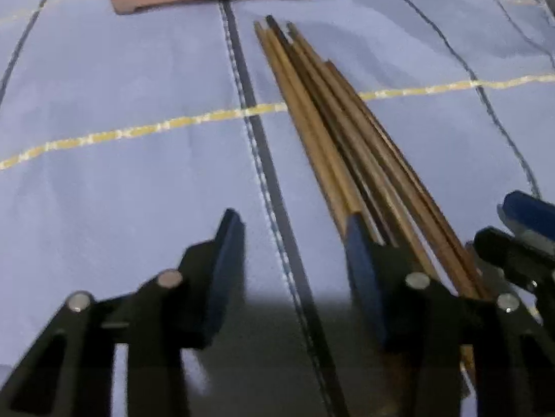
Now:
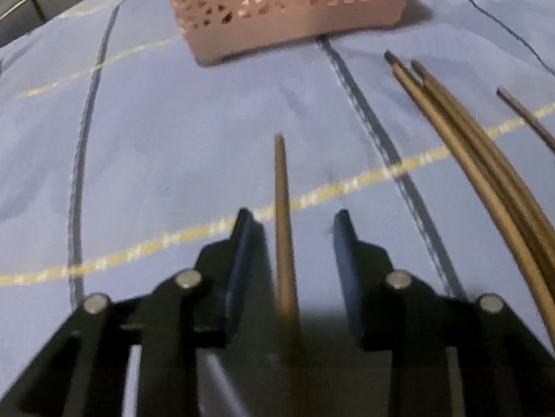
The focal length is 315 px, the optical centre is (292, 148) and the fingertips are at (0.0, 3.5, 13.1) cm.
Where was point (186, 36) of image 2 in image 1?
out of view
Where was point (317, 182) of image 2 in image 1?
[175, 114]
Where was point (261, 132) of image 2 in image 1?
[143, 73]
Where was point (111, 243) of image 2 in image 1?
[10, 151]
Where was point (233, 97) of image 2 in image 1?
[132, 42]
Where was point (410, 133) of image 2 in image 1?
[270, 84]
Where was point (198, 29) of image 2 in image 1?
out of view
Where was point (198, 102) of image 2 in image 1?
[103, 43]
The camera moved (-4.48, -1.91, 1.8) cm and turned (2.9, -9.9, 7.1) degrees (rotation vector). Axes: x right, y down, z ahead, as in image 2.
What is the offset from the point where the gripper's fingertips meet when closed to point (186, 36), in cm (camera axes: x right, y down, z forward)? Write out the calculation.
In image 1: out of view, so can't triangulate
Estimated depth ≈ 17.4 cm
Right of the camera ≈ -6.4 cm
Down from the camera ≈ -6.8 cm
Offset = (right, down, depth) − fingertips = (-6.4, -6.8, 17.4) − (0.0, 3.5, 13.1) = (-6.4, -10.3, 4.3) cm
Would the fingertips close on that exact spot? no
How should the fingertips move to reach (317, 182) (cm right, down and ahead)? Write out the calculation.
In image 1: (175, 114)
Lens distortion: too large to triangulate
Estimated depth ≈ 14.1 cm
Right of the camera = (x − centre x) × depth ÷ focal length = (317 − 292) × 14.1 ÷ 315 = 1.1 cm
Down from the camera = (y − centre y) × depth ÷ focal length = (182 − 148) × 14.1 ÷ 315 = 1.5 cm
Offset = (right, down, depth) − fingertips = (1.1, 1.5, 14.1) − (0.0, 3.5, 13.1) = (1.1, -2.0, 1.0) cm
Would the fingertips close on that exact spot? no
